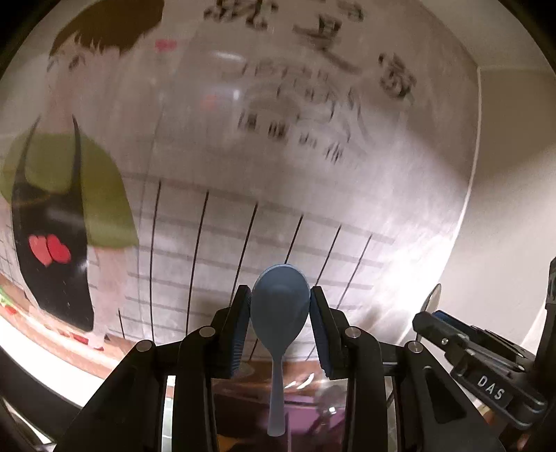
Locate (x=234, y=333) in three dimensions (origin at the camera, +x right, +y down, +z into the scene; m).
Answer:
(-0.018, 0.039, 0.077)

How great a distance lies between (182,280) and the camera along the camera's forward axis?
17.9 centimetres

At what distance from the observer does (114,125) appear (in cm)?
11.8

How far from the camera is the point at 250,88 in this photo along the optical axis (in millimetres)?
136

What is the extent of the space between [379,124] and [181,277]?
9.21 inches

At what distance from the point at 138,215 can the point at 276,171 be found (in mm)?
121

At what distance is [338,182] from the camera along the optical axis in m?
0.180

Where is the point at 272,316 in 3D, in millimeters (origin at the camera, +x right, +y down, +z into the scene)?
(-4, 45, 112)

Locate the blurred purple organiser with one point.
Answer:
(305, 420)

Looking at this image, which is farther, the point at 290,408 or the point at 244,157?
the point at 290,408

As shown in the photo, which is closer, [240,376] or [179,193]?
[179,193]

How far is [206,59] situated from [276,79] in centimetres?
6.0

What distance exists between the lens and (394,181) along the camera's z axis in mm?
193

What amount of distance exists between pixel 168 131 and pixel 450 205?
342mm

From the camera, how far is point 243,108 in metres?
0.141

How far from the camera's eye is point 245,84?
0.134 meters

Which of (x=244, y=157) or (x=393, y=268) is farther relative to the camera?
(x=393, y=268)

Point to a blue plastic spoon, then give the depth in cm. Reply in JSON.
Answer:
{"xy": [279, 299], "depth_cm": 11.3}

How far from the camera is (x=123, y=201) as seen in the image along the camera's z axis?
14.2 centimetres
